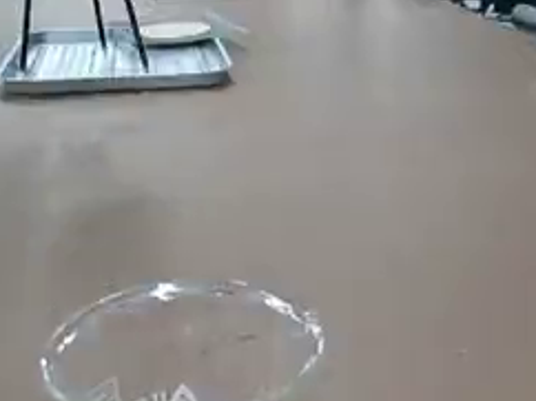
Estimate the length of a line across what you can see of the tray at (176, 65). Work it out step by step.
True span ~ 20.6 cm
Edges: (0, 66), (227, 51)
Span in the image = sqrt((227 - 0)**2 + (66 - 51)**2) = 227 px
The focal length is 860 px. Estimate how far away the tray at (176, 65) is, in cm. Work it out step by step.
Distance from the camera = focal length * true span / span in the image = 860 * 20.6 / 227 = 78.0 cm
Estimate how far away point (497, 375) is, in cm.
30.7
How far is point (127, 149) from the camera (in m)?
0.563
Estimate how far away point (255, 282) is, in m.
0.377
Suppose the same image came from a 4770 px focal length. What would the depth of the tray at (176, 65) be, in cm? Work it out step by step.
Distance from the camera = focal length * true span / span in the image = 4770 * 20.6 / 227 = 432.9 cm
